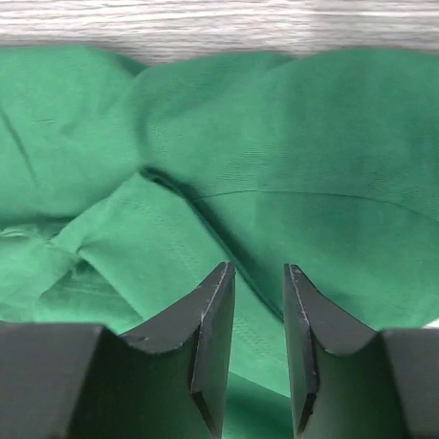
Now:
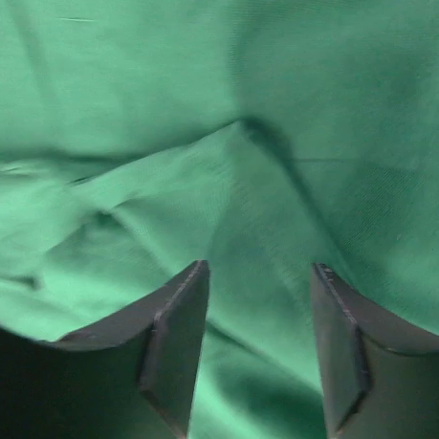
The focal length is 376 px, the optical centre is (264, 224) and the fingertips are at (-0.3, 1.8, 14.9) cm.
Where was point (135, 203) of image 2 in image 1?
[91, 244]
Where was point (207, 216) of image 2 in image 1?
[141, 246]
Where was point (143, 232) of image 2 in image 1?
[101, 267]
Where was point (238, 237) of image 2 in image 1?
[166, 260]
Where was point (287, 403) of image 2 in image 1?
[248, 410]
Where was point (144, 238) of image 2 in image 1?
[103, 272]
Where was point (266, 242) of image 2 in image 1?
[187, 261]
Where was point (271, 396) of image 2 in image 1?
[237, 404]
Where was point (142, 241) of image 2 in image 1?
[103, 275]
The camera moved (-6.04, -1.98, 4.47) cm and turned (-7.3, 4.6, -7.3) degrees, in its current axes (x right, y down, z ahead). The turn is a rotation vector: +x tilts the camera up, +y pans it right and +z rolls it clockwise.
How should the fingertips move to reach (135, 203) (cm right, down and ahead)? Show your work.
In image 1: (91, 244)
Lens distortion: small
Without the rotation = (91, 244) rotated by (7.3, -4.6, 7.3) degrees = (54, 171)
Shift in x = 54 - 135 = -81 px
Pixels from centre = 54 - 264 = -210 px
Depth = (focal length * move right - pixels from centre * move ahead) / shift = (376 * (-6.04) - (-210) * 4.47) / (-81) = (-2271.04 - (-938.7)) / (-81) = -1332.34 / (-81) = 16.4 cm
Right of the camera = (x - centre x) * depth / focal length = (135 - 264) * 16.4 / 376 = -5.6 cm
Down from the camera = (y - centre y) * depth / focal length = (203 - 224) * 16.4 / 376 = -0.9 cm
Offset = (right, down, depth) - fingertips = (-5.6, -0.9, 16.4) - (-0.3, 1.8, 14.9) = (-5.3, -2.7, 1.5) cm
Between the fingers? no
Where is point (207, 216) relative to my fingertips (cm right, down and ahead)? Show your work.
In image 1: (141, 246)
Lens distortion: small
Without the rotation = (141, 246) rotated by (7.3, -4.6, 7.3) degrees = (107, 180)
Shift in x = 107 - 207 = -100 px
Pixels from centre = 107 - 264 = -157 px
Depth = (focal length * move right - pixels from centre * move ahead) / shift = (376 * (-6.04) - (-157) * 4.47) / (-100) = (-2271.04 - (-701.79)) / (-100) = -1569.25 / (-100) = 15.7 cm
Right of the camera = (x - centre x) * depth / focal length = (207 - 264) * 15.7 / 376 = -2.4 cm
Down from the camera = (y - centre y) * depth / focal length = (216 - 224) * 15.7 / 376 = -0.3 cm
Offset = (right, down, depth) - fingertips = (-2.4, -0.3, 15.7) - (-0.3, 1.8, 14.9) = (-2.1, -2.1, 0.8) cm
Between the fingers? no
